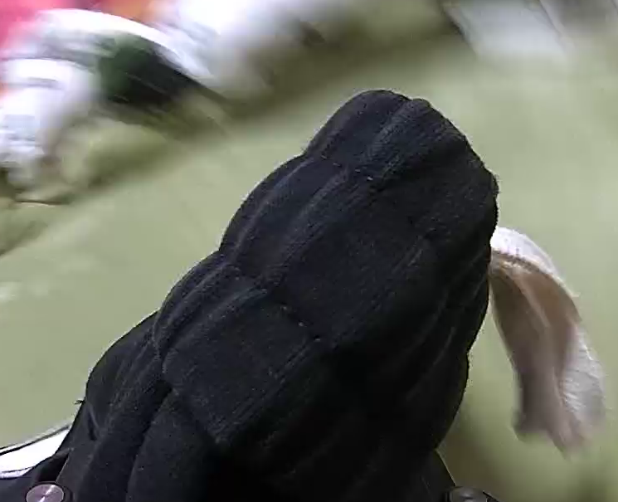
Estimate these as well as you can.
Operator: For the log: distance between the white drawstring located at (546, 351) and point (191, 228) in centimeters? Leave out the unit.
Robot: 43.4
Operator: By what amount is point (97, 232) deeper than the white drawstring located at (546, 351) in centimeters? Leave out the unit.
Robot: 51.3
Operator: I want the one farther from the camera, point (191, 228) or point (162, 383).
Robot: point (191, 228)
Operator: Estimate how far from the lens point (386, 255) is. I need it in centimeters. Leave out the unit.
Robot: 7.4
